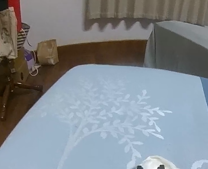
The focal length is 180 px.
1. Camera-to-blue cloth seen at (81,131) range, in cm?
20.9cm
2. is the surface at (71,142) further away than 9cm from cam
Yes
3. Is the camera closer to the surface at (117,6) than to the surface at (186,168)?
No
4. Can you see whether the surface at (64,48) or the surface at (164,79) is farther from the camera?
The surface at (64,48)
5. Could you check if the surface at (60,51) is closer to the camera than 320cm?
Yes
6. Compute the depth of the surface at (58,29) in camera coordinates. [cm]
183.9cm
